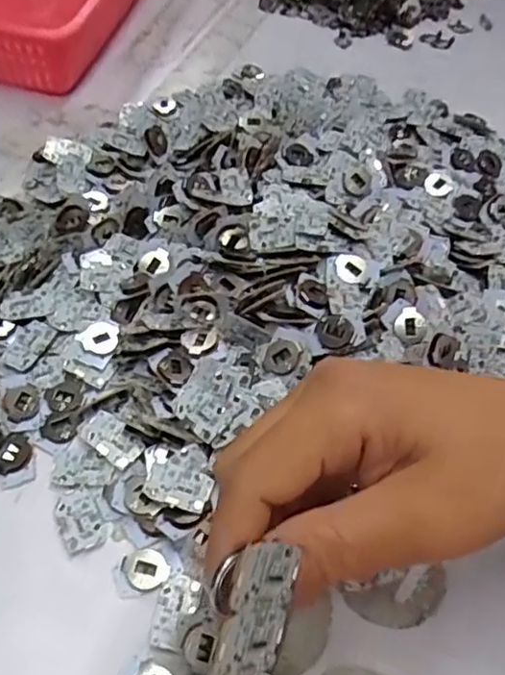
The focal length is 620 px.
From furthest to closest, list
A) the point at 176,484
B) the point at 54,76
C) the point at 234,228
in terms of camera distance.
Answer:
the point at 54,76 → the point at 234,228 → the point at 176,484

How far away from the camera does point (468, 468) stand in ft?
0.617

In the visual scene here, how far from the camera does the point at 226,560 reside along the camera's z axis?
19.1cm

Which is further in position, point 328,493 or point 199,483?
point 199,483

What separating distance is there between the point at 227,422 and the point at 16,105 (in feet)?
1.099

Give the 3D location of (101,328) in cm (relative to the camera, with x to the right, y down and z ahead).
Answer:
(-8.3, -0.5, 33.4)

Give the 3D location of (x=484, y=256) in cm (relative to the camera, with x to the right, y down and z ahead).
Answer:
(14.1, -4.9, 38.6)

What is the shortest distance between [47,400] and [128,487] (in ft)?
0.217

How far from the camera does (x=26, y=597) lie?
0.272 meters

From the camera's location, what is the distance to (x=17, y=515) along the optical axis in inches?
11.35

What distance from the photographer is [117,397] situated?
0.326 meters

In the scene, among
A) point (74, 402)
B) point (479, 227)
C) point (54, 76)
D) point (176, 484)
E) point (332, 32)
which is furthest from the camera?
point (332, 32)

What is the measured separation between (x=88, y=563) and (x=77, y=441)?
6.0cm

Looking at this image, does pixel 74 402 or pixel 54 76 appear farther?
pixel 54 76

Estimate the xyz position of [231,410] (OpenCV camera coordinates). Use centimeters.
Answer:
(-1.0, 3.5, 29.5)

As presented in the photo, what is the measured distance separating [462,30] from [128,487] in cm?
52.7

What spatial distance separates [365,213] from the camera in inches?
15.19

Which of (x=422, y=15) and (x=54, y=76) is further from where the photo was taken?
(x=422, y=15)

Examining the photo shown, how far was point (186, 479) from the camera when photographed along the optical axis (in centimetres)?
28.4

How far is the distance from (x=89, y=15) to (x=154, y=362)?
0.278 meters

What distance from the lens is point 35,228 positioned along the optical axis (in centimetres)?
37.4

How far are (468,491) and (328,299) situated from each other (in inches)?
6.56

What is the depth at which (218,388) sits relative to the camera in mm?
303
